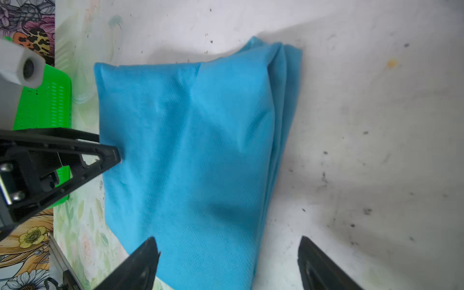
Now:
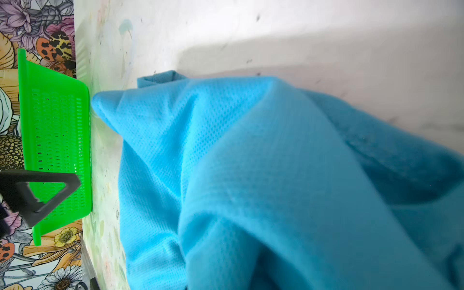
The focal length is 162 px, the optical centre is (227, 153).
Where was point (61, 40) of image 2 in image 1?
[39, 37]
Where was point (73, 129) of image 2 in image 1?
[54, 114]
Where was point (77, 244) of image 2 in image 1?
[45, 245]
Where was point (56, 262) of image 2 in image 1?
[20, 265]
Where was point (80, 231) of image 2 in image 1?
[50, 230]
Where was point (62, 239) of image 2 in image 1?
[29, 239]
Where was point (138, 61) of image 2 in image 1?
[127, 46]
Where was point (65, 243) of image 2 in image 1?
[31, 243]
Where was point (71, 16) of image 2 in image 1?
[51, 15]
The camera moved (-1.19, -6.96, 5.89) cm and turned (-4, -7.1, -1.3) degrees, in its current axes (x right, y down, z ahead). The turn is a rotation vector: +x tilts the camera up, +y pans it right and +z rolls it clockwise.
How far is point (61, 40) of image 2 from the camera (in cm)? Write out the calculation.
In image 1: (39, 37)
Lens distortion: small, but non-square pixels can throw off triangulation
Estimated depth ≈ 47.3 cm
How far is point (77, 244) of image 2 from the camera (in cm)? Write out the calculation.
In image 1: (45, 245)
Lens distortion: small, but non-square pixels can throw off triangulation
Estimated depth ≈ 58.5 cm
